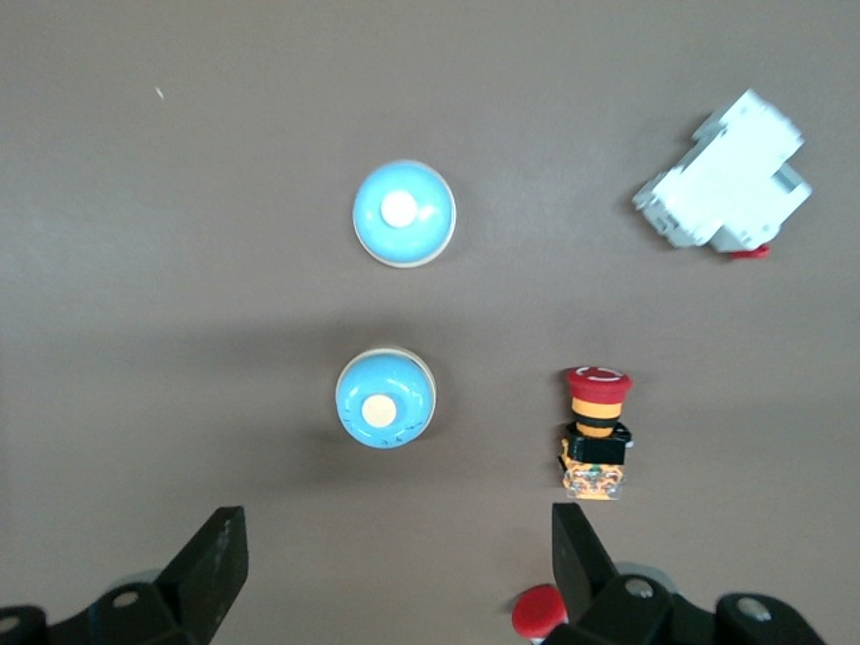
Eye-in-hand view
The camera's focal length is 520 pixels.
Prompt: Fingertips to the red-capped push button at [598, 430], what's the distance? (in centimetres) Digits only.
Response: 18.4

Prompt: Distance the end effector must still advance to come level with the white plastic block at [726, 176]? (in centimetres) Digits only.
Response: 13.6

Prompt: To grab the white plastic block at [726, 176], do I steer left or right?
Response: right

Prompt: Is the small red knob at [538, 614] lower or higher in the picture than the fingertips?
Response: Lower

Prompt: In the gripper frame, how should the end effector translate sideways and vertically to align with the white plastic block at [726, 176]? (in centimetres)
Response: right: 17.4, then up: 12.7

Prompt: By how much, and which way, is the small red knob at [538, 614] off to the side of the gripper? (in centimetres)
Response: right: 7.9

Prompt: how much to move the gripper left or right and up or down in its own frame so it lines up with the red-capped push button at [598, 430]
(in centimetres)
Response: right: 11.2, then down: 2.1

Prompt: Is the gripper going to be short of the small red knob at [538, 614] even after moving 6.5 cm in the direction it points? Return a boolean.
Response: True

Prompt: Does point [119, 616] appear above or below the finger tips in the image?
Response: Below

